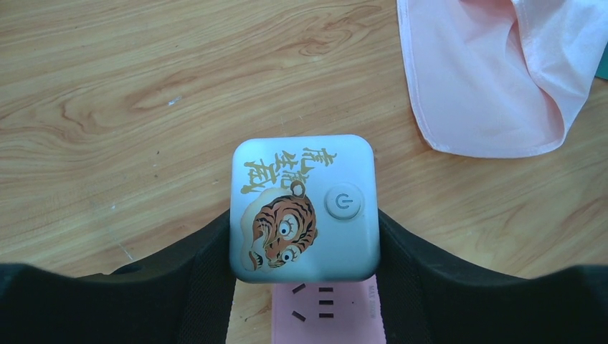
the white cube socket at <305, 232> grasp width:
55 mm
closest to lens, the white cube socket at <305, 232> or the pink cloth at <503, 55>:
The white cube socket
